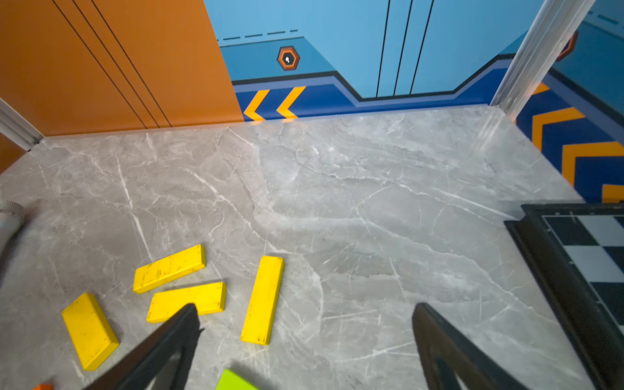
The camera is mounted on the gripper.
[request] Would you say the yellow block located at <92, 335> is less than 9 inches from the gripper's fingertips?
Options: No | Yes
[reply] No
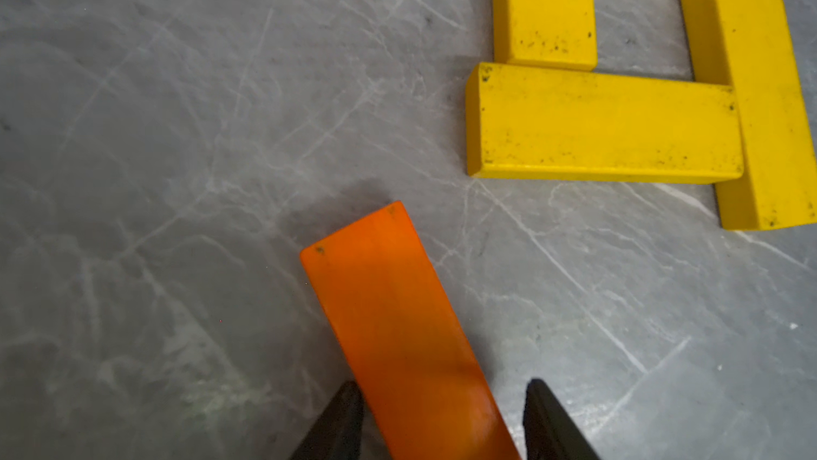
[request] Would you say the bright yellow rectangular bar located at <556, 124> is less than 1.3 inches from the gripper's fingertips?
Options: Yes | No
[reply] No
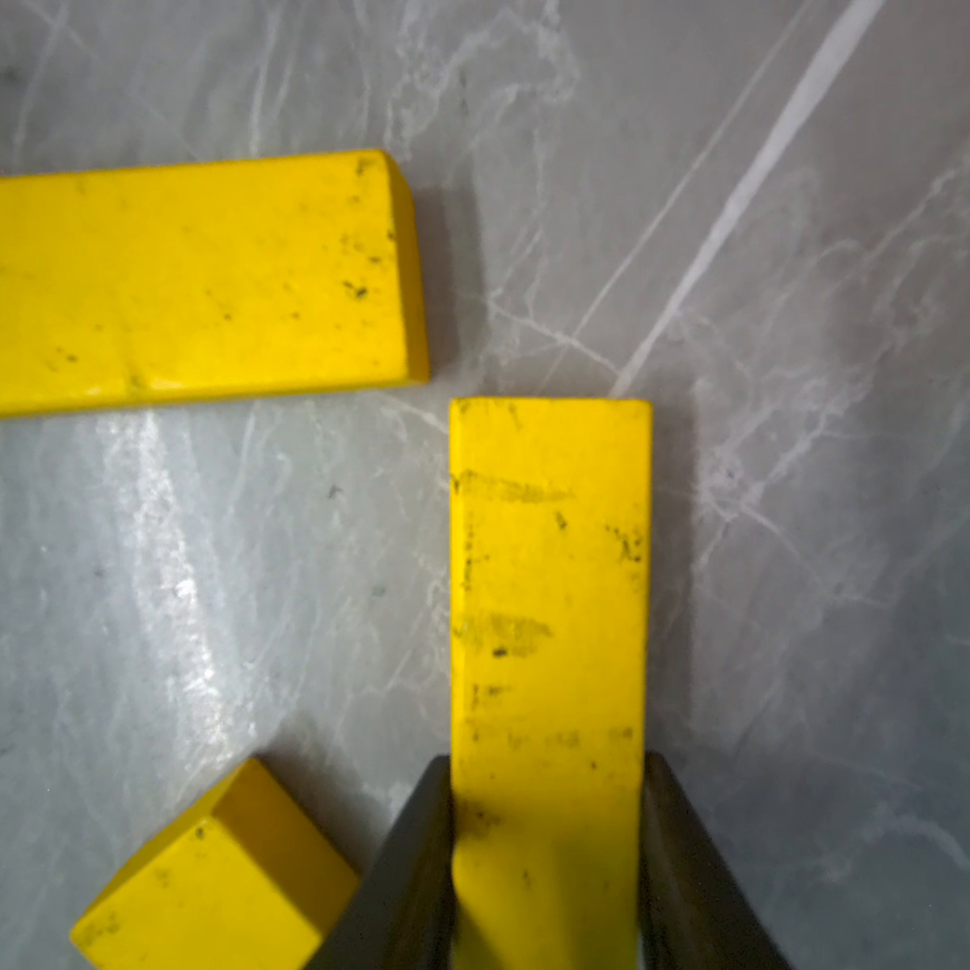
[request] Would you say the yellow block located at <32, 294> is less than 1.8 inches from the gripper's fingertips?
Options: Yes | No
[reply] No
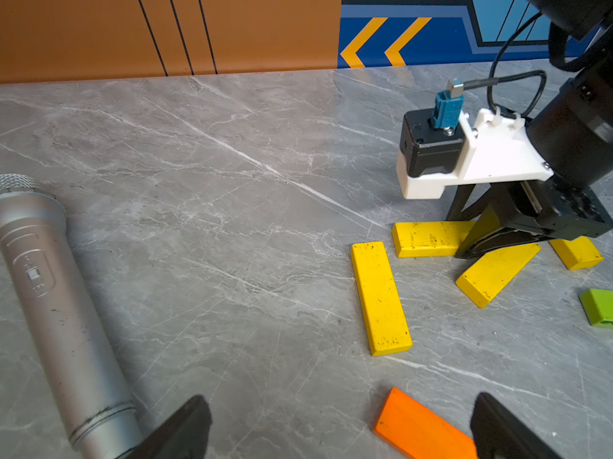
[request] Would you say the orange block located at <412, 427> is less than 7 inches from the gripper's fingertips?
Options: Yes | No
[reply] Yes
